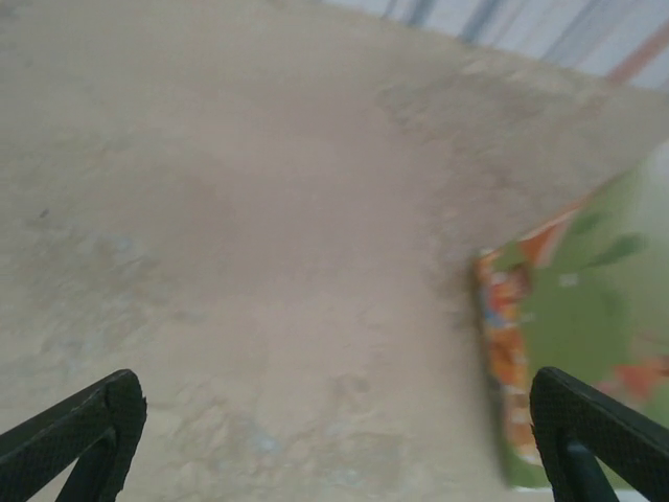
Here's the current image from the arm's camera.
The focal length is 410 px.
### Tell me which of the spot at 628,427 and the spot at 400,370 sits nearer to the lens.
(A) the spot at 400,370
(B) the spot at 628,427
B

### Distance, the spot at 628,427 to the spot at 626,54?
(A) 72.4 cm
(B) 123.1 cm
A

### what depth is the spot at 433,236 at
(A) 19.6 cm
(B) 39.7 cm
B

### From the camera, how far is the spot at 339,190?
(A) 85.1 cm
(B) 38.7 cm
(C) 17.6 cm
B

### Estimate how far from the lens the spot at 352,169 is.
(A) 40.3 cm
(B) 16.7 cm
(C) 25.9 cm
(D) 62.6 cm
A

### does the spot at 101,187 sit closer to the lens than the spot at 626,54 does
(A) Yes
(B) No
A

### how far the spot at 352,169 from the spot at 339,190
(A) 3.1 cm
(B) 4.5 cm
A

